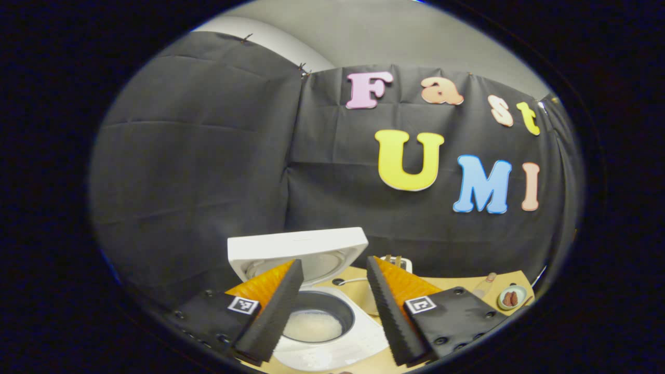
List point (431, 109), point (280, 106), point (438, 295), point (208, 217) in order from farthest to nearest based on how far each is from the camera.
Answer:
point (280, 106) > point (431, 109) > point (208, 217) > point (438, 295)

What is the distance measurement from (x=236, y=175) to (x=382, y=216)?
74.9 cm

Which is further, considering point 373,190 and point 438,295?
point 373,190

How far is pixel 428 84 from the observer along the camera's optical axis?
25.40 inches

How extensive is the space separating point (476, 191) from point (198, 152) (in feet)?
4.281

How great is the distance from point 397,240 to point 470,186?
0.499 metres

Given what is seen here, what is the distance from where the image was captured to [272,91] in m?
0.754

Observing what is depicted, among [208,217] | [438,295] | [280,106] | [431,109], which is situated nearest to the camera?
[438,295]

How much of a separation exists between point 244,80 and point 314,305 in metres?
1.155

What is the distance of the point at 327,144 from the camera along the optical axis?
0.876m

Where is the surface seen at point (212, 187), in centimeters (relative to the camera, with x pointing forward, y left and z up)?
(58.7, 53.9, 1.9)

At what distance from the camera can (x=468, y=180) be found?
2.049ft

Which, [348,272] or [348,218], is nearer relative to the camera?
[348,272]

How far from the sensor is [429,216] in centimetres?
71.7

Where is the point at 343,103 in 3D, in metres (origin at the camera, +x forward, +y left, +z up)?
(0.837, -0.053, 0.575)

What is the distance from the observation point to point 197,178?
0.522 meters

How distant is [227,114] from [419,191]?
1013 millimetres

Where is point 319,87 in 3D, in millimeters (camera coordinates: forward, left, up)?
(888, 100, 772)

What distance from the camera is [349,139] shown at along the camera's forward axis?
832mm

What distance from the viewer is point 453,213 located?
66.9 cm

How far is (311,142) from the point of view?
0.907m

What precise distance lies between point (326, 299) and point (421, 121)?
37.35 inches
